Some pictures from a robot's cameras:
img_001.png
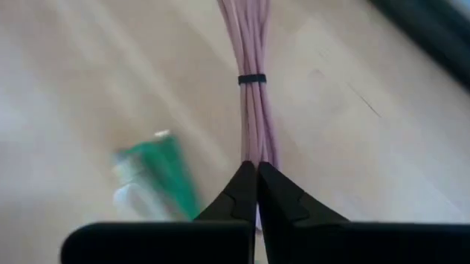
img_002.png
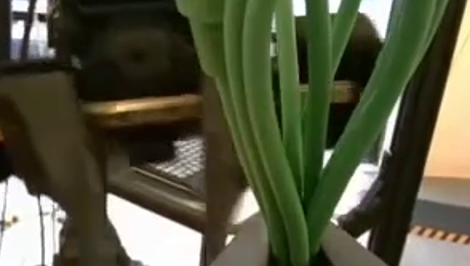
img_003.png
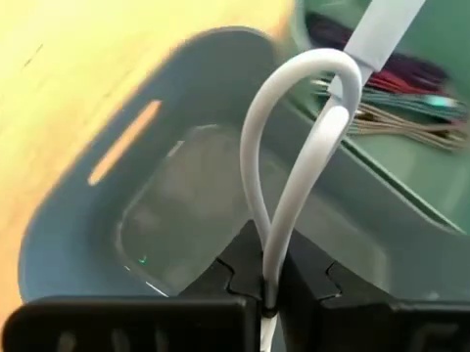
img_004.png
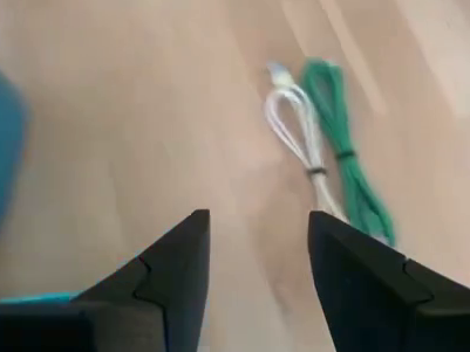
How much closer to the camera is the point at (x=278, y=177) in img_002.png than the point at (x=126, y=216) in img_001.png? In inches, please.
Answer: 4.8 inches
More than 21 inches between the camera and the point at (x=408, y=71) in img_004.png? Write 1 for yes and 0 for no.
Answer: 0
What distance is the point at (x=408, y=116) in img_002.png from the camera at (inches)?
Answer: About 22.3 inches
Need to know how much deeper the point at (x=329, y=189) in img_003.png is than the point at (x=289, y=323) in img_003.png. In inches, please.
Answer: About 8.6 inches
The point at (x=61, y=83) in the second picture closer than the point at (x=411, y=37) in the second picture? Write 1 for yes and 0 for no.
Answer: 0
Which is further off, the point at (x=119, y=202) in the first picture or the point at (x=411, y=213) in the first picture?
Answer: The point at (x=119, y=202) in the first picture
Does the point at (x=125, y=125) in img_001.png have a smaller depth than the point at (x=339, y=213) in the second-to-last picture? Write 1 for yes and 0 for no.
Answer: 1
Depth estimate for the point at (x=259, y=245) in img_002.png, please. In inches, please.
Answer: About 3.5 inches
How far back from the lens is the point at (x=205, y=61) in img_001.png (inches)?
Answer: About 7.4 inches
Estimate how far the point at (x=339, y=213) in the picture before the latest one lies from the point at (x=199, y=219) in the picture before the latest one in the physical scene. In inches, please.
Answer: About 5.4 inches
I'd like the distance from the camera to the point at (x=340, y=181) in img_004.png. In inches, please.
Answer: About 11.7 inches
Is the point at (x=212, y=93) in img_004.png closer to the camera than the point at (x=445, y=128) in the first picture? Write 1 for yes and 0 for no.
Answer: 0
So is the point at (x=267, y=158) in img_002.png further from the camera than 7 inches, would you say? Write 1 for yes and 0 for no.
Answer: 0
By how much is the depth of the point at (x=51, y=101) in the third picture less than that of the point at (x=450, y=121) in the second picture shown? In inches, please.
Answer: 124.2 inches
